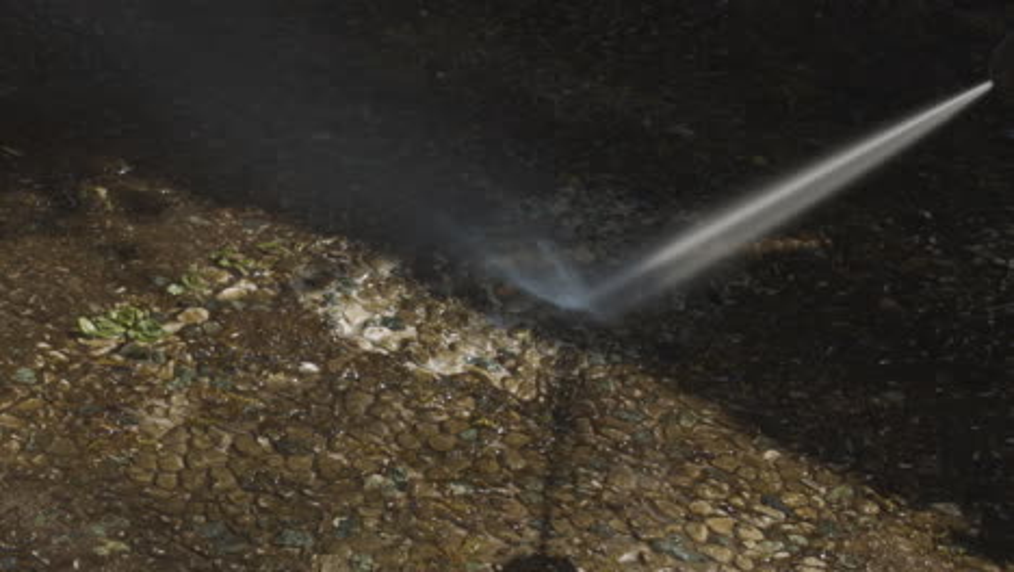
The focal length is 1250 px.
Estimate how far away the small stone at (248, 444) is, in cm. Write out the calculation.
Endpoints: (231, 443), (270, 446)
Actual size: about 16.5 cm
Size in pixels = sqrt((270 - 231)^2 + (446 - 443)^2) = 39 px
Distance from the camera = focal length * actual size / size in pixels = 1250 * 16.5 / 39 = 528.8 cm
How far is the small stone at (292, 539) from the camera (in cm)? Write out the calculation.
Endpoints: (276, 537), (313, 540)
Actual size: about 14.1 cm
Size in pixels = sqrt((313 - 276)^2 + (540 - 537)^2) = 37 px
Distance from the camera = focal length * actual size / size in pixels = 1250 * 14.1 / 37 = 476.4 cm
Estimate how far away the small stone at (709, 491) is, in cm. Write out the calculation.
Endpoints: (694, 490), (727, 489)
Actual size: about 14.1 cm
Size in pixels = sqrt((727 - 694)^2 + (490 - 489)^2) = 33 px
Distance from the camera = focal length * actual size / size in pixels = 1250 * 14.1 / 33 = 534.1 cm
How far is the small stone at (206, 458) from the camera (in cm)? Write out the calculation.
Endpoints: (186, 461), (227, 456)
Actual size: about 16.9 cm
Size in pixels = sqrt((227 - 186)^2 + (461 - 456)^2) = 41 px
Distance from the camera = focal length * actual size / size in pixels = 1250 * 16.9 / 41 = 515.2 cm
